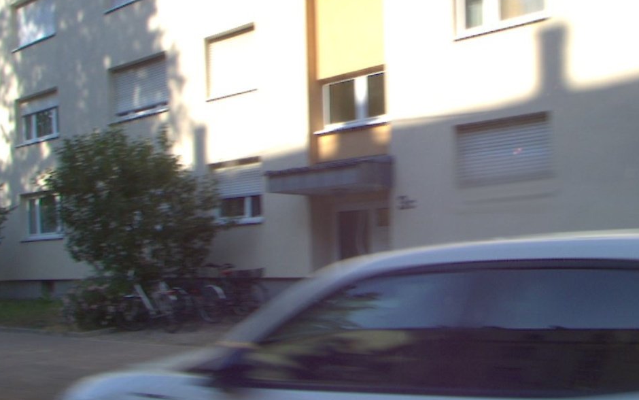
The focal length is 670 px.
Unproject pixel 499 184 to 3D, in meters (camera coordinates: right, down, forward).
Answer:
(3.06, -0.26, 11.16)

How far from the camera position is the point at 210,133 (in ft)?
51.5

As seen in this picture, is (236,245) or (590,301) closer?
(590,301)

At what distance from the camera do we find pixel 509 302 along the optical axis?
1942 mm

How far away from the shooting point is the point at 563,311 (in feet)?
5.82

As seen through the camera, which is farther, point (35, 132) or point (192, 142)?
point (35, 132)

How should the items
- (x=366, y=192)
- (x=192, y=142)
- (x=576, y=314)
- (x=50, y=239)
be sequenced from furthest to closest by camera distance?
(x=50, y=239), (x=192, y=142), (x=366, y=192), (x=576, y=314)

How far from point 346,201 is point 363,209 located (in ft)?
1.27

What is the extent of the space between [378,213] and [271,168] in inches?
101

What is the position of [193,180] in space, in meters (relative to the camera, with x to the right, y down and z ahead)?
(-2.52, -0.35, 13.87)

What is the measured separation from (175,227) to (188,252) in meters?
1.97

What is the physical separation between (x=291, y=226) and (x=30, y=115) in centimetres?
1187

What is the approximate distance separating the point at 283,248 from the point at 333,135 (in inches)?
97.7

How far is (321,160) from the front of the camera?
45.6 feet

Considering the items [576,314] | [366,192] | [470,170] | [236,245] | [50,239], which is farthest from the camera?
[50,239]

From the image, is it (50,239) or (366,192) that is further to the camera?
(50,239)

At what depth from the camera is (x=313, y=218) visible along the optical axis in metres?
13.7

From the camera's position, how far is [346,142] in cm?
1351

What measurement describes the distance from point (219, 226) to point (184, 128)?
9.66ft

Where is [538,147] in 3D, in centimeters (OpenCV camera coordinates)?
(354, -82, 1067)

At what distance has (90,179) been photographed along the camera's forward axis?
44.4 ft

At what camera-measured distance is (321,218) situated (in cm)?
1386

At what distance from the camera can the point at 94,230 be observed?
1479cm
